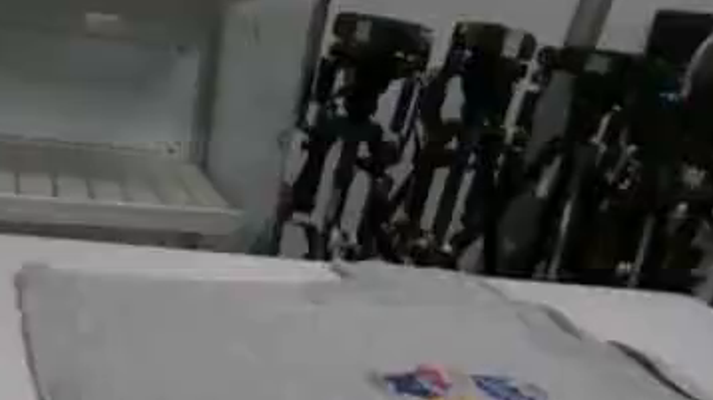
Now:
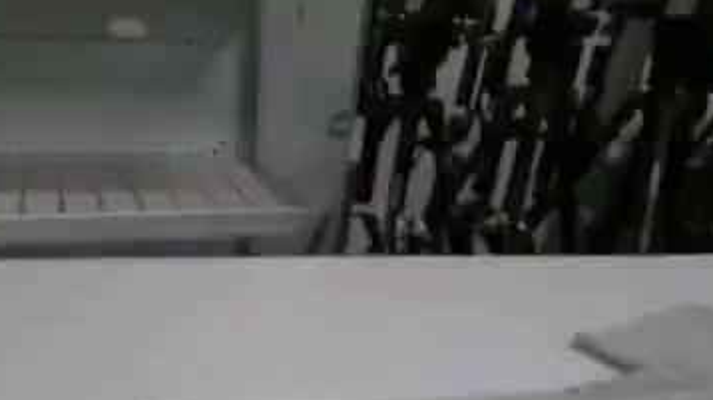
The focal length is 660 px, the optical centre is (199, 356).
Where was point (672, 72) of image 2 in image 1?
[585, 124]
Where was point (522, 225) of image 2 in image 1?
[447, 248]
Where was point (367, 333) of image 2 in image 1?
[271, 321]
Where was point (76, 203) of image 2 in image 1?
[32, 186]
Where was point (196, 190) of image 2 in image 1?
[147, 185]
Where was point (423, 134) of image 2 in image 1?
[362, 155]
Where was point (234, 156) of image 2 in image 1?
[187, 156]
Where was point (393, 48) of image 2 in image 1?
[341, 73]
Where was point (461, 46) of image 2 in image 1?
[400, 78]
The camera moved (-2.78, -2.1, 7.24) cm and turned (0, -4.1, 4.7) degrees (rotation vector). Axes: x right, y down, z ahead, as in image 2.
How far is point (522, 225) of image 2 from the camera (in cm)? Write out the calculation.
In image 1: (447, 248)
Lens distortion: small
Corrected for the turn = (447, 248) rotated by (0, 4.1, -4.7) degrees = (492, 222)
Disparity in x = 492 - 522 = -30 px
Pixels from centre = 492 - 199 = 293 px
Depth = (focal length × move right - pixels from centre × move ahead) / disparity = (660 × (-2.78) - 293 × 7.24) / (-30) = (-1834.8 - 2121.32) / (-30) = -3956.12 / (-30) = 131.9 cm
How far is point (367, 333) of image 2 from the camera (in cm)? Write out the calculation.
In image 1: (271, 321)
Lens distortion: small
Corrected for the turn = (271, 321) rotated by (0, 4.1, -4.7) degrees = (316, 313)
Disparity in x = 316 - 367 = -51 px
Pixels from centre = 316 - 199 = 117 px
Depth = (focal length × move right - pixels from centre × move ahead) / disparity = (660 × (-2.78) - 117 × 7.24) / (-51) = (-1834.8 - 847.08) / (-51) = -2681.88 / (-51) = 52.6 cm
